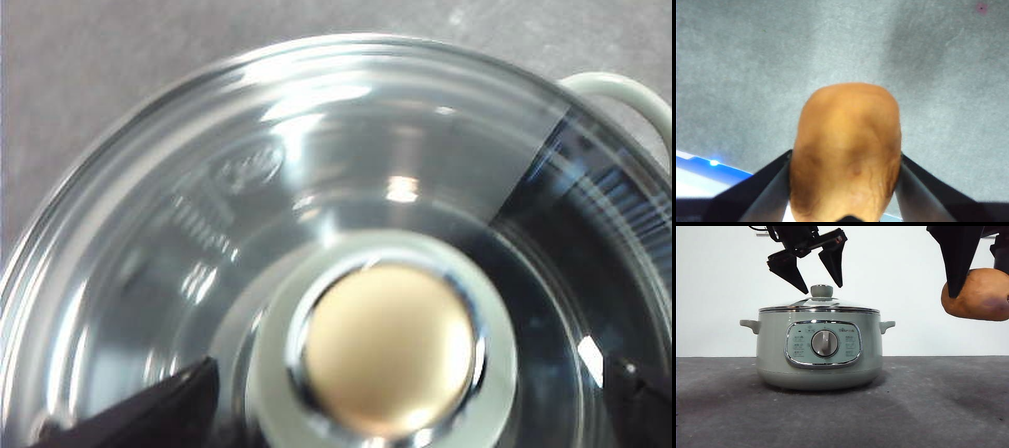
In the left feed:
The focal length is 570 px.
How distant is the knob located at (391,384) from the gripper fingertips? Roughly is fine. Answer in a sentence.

Distance from the claw tips to the knob located at (391,384) is estimated at 9 mm.

